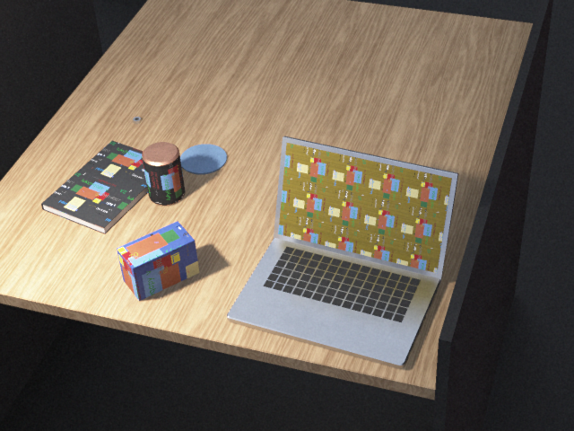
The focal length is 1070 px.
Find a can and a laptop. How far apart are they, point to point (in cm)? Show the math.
Can: at (163, 173), depth ≈ 209.6 cm
Laptop: at (351, 252), depth ≈ 199.8 cm
Difference in the image plane ≈ 39.0 cm
Depth difference = 209.6 − 199.8 = 9.8 cm
Total distance = √(difference in the image plane² + depth difference²) = √(39.0² + 9.8²) = 40.2 cm
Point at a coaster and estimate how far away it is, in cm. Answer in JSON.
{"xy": [203, 159], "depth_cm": 225.5}
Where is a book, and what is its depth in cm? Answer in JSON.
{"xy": [101, 189], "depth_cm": 217.7}
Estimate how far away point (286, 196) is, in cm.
201.0
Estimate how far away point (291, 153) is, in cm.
197.8
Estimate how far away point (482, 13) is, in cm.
437.9
